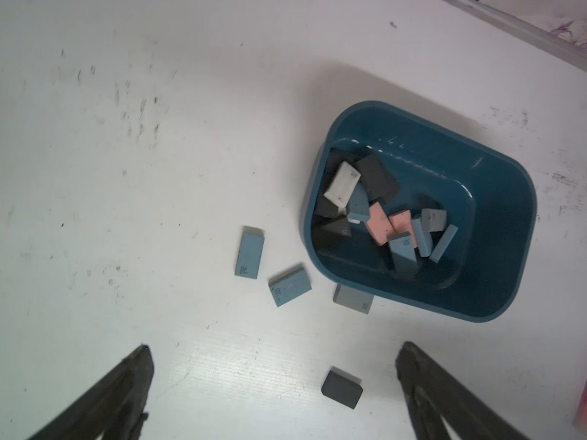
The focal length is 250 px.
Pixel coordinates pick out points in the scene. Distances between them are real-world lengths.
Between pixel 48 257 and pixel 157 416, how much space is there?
0.192 meters

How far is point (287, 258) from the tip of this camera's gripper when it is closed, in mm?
191

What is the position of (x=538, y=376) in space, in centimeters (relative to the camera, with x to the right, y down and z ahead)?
(34.6, 20.8, 37.8)

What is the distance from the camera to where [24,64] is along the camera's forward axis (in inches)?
8.65

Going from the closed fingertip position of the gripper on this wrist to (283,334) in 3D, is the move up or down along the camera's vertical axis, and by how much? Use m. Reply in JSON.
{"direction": "down", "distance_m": 0.075}

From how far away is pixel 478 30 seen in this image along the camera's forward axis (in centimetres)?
34.3

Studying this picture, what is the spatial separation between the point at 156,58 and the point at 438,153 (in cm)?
32.3

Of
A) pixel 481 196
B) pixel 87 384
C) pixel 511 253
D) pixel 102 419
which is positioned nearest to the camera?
pixel 102 419

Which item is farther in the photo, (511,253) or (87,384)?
(511,253)

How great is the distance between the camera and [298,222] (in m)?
0.288

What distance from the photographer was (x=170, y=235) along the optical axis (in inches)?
10.05

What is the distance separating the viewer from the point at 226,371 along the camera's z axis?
0.895 feet

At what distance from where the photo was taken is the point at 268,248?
0.280 metres

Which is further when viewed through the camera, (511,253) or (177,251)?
(511,253)

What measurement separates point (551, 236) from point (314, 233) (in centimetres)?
35.8

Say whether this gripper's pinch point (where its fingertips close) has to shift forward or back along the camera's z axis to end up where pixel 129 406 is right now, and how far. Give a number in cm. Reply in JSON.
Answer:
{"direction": "back", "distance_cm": 1.8}

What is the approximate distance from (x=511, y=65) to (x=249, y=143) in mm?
375

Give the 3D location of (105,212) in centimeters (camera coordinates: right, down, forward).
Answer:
(-19.3, -0.8, 24.0)

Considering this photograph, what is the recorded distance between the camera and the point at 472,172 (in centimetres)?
30.9

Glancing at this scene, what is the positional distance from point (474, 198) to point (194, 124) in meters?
0.352

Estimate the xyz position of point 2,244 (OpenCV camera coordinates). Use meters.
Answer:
(-0.282, 0.023, 0.219)

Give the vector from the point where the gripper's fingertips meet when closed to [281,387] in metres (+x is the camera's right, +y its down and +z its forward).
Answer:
(-0.009, 0.132, 0.193)

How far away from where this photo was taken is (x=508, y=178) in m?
0.290

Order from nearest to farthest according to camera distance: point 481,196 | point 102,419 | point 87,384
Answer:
point 102,419 → point 87,384 → point 481,196

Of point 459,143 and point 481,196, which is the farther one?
point 481,196

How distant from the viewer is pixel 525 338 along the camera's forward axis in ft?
1.215

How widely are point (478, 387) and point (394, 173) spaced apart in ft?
0.976
